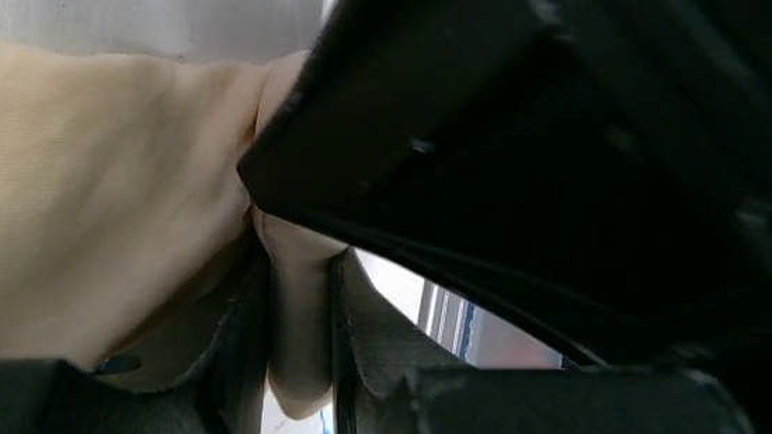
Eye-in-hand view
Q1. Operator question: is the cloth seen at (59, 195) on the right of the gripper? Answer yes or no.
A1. No.

